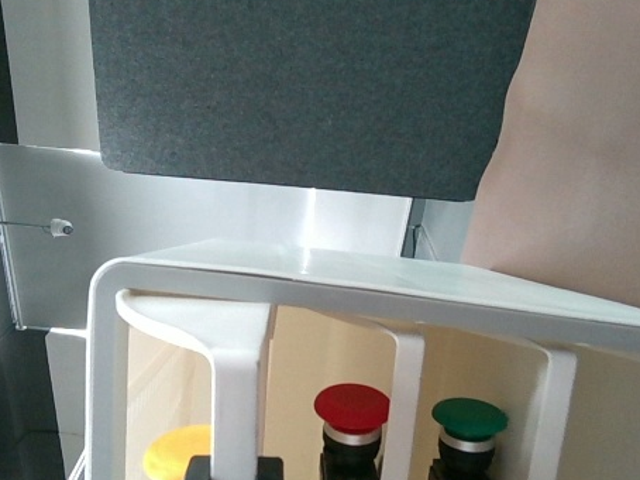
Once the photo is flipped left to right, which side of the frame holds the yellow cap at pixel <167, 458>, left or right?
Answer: right
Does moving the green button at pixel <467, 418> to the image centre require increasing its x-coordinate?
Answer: no
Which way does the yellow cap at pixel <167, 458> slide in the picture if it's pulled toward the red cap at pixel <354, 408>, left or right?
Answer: right
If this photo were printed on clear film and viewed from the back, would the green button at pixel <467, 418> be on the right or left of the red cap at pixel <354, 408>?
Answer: left
